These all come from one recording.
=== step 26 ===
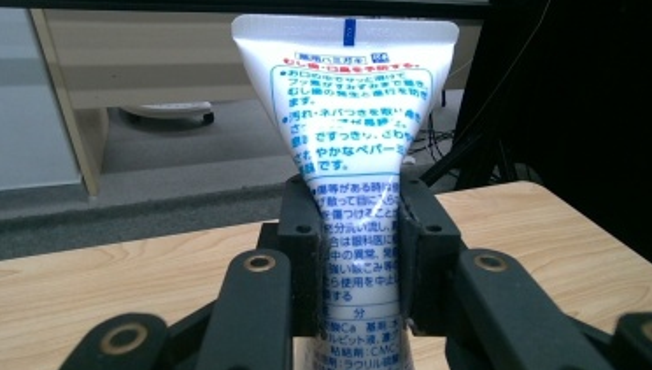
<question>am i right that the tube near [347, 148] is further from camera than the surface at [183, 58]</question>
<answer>no</answer>
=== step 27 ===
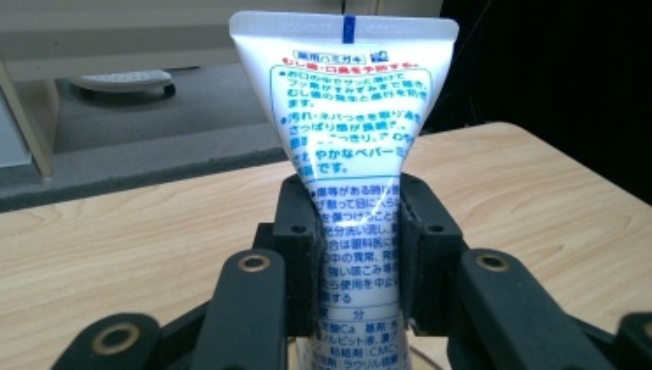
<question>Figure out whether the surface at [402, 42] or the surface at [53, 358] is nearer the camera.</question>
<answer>the surface at [402, 42]</answer>
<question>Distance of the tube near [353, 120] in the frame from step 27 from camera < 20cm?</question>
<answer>yes</answer>
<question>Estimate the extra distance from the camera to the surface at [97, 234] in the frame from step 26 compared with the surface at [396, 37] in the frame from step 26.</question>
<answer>108.9cm</answer>
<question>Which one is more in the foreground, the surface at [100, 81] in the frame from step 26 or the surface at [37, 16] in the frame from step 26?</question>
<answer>the surface at [37, 16] in the frame from step 26</answer>
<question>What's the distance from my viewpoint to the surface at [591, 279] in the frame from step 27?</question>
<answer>29.0cm</answer>
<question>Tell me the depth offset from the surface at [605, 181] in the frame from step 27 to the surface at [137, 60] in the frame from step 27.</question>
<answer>76.7cm</answer>
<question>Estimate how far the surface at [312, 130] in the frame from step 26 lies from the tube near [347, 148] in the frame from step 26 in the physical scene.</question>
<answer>1.0cm</answer>
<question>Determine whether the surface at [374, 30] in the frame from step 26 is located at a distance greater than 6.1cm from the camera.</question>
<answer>yes</answer>
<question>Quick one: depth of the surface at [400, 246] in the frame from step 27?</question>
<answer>8.9cm</answer>
